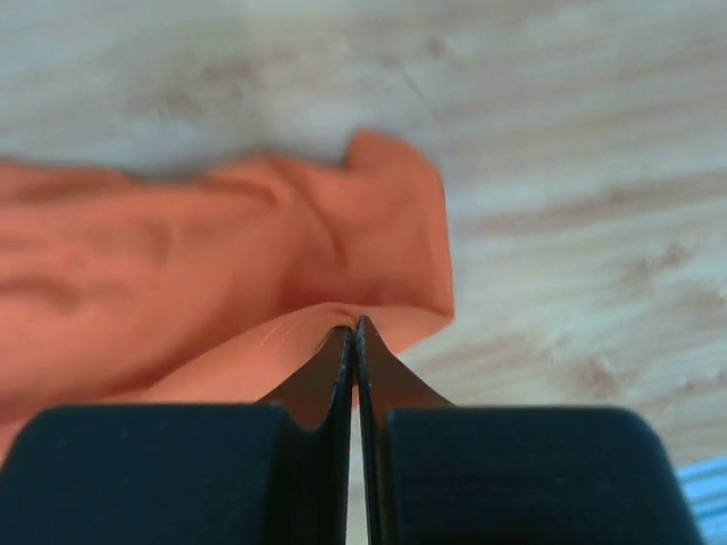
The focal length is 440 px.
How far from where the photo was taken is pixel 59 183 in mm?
241

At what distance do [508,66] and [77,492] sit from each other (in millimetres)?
292

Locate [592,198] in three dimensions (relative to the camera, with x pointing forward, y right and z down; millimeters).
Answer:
(297, 159, -49)

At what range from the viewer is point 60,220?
0.235 m

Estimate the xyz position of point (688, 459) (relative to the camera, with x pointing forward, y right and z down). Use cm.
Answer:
(38.6, 29.4, 16.8)

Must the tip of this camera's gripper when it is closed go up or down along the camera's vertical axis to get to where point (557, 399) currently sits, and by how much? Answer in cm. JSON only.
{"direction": "down", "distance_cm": 8.1}

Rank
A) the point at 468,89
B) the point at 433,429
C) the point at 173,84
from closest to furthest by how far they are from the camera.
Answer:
the point at 433,429, the point at 173,84, the point at 468,89

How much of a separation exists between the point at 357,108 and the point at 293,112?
3.7 centimetres

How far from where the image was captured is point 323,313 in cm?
25.3

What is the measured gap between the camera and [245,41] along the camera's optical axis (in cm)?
23.8

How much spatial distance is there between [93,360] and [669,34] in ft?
1.324

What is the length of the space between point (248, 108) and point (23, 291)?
0.162 m

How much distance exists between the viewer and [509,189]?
28.6 cm

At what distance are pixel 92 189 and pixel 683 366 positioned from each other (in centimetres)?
44.4

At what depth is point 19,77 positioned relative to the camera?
8.98 inches

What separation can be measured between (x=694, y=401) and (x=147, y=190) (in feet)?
1.467

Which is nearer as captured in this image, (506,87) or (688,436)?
(506,87)

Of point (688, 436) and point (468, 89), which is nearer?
point (468, 89)

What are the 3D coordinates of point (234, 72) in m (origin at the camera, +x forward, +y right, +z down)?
(0.242, -0.069, -0.110)

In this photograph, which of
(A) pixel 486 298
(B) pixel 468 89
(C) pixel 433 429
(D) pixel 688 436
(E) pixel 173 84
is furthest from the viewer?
(D) pixel 688 436

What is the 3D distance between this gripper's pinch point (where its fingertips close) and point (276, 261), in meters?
0.120

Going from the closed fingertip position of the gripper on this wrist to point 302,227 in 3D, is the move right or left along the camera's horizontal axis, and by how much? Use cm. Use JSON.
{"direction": "left", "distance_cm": 3.1}

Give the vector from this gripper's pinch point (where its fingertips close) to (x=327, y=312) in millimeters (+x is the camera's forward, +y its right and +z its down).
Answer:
(105, -17, 4)

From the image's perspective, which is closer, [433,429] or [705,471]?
[433,429]

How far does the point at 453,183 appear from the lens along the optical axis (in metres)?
0.279

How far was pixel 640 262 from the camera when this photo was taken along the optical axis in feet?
1.043

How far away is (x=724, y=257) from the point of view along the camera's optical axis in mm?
327
